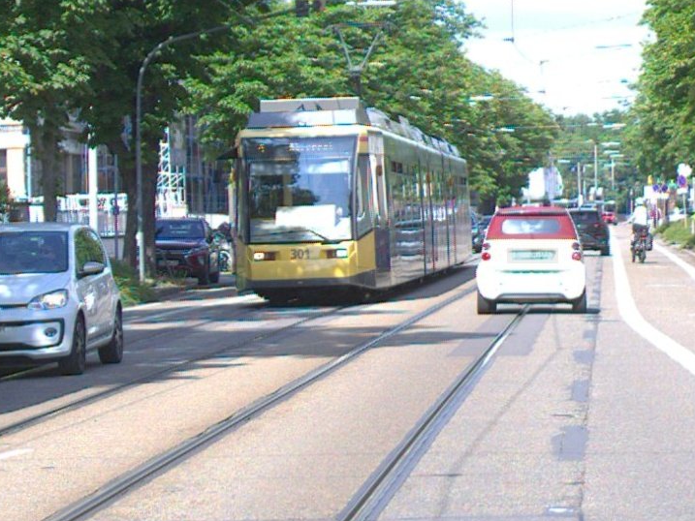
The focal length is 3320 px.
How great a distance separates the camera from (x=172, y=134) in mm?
75636

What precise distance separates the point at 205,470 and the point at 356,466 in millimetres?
868

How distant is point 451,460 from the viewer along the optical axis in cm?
1963

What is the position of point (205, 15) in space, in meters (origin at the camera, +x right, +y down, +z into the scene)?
(-3.16, -5.47, 74.28)

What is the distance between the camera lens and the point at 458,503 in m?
16.8

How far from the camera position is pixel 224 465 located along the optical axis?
19.6m

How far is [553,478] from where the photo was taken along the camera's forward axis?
1824 centimetres

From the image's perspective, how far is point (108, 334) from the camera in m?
31.8

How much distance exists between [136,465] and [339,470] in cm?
144

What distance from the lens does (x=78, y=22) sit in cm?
6262

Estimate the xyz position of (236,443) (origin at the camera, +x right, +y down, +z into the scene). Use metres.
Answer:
(-0.72, 1.17, 21.43)

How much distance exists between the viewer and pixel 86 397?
89.0 feet

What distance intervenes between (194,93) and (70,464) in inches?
2233

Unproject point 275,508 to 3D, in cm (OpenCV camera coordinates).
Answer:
(-36, 124, 1667)

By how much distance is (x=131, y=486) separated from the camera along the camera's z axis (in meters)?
18.4
